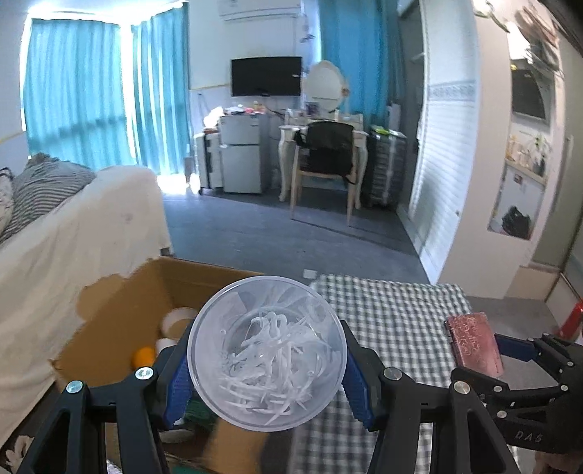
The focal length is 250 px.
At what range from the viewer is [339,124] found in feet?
5.126

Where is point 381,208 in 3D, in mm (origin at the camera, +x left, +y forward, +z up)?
(-867, 2328, 280)

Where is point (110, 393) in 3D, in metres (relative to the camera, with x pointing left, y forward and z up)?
(0.056, 0.052, -0.048)

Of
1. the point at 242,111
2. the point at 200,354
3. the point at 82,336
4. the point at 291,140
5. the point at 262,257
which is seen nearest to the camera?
the point at 200,354

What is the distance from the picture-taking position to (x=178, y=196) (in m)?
2.533

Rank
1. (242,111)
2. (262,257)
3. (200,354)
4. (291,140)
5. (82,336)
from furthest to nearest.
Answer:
(242,111) → (291,140) → (262,257) → (82,336) → (200,354)

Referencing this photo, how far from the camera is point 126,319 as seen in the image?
1.102 feet

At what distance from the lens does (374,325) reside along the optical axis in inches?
16.95

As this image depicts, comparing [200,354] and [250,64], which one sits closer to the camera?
[200,354]

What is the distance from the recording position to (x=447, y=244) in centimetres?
119.5

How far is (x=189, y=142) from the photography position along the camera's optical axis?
274.9 cm

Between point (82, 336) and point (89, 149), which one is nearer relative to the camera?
point (82, 336)

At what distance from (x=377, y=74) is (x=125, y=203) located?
2417mm

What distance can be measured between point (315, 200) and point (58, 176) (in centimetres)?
208.3

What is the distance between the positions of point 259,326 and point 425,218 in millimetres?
1787

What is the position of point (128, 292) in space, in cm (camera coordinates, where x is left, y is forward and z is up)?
(26.8, 34.8, -8.8)

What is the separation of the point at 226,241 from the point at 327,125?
3.436 feet

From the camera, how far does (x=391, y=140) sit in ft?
6.462

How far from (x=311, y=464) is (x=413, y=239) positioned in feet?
5.980

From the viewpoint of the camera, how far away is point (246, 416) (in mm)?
74

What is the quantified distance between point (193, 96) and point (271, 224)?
1.867m

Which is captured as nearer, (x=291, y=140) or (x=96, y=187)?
(x=96, y=187)

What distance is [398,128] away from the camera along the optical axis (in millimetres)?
2175
